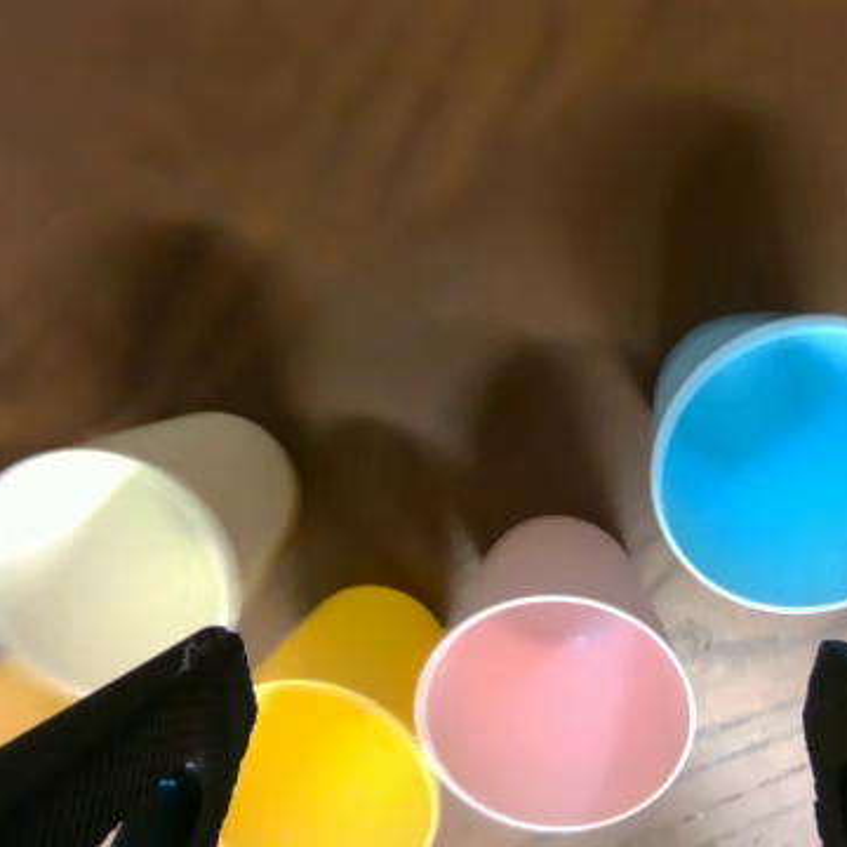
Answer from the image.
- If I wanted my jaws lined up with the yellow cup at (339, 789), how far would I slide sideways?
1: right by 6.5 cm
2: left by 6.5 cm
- 2
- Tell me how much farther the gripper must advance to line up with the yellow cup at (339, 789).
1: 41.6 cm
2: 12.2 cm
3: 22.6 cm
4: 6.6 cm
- 2
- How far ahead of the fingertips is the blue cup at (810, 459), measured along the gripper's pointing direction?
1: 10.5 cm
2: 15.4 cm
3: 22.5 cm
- 2
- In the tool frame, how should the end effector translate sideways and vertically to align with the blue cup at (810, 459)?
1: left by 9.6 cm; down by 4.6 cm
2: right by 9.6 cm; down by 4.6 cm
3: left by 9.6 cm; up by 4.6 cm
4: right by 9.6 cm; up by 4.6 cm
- 2
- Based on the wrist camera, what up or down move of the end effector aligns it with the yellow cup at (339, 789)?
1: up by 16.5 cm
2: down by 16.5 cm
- 2
